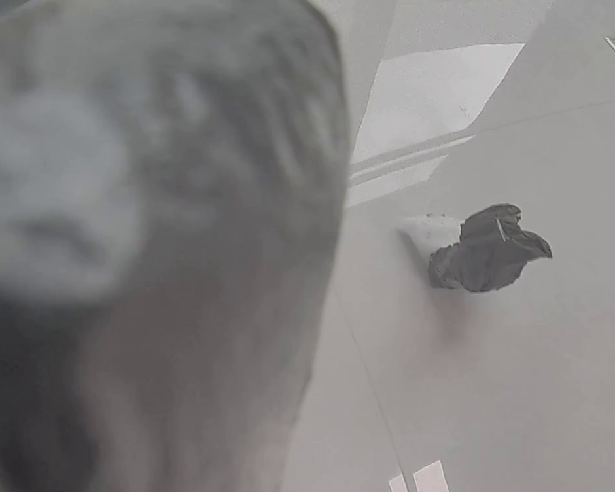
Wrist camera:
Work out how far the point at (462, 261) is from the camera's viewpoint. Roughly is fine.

~379 millimeters.

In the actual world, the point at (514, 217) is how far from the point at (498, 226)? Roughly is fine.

~24 millimeters.

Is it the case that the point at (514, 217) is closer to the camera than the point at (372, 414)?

Yes.

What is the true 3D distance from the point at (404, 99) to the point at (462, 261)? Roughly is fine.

~322 millimeters.

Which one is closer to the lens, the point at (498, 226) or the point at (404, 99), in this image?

The point at (498, 226).

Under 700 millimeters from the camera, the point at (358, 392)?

Yes.

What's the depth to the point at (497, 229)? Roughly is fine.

~326 millimeters.

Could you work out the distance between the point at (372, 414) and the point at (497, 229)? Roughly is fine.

~256 millimeters.

